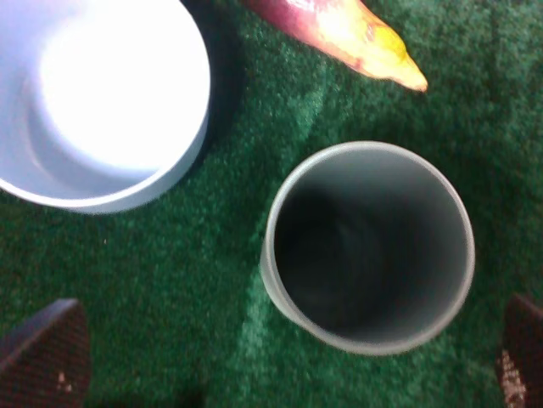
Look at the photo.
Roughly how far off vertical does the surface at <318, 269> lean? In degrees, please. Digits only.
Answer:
88
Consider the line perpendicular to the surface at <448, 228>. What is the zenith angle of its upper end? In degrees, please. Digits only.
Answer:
89
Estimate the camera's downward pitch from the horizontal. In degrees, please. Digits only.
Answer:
79
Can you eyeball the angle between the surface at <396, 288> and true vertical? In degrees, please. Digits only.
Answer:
0
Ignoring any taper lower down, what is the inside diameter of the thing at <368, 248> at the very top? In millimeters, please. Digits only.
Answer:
65
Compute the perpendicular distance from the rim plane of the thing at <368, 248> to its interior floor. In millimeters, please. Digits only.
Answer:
99
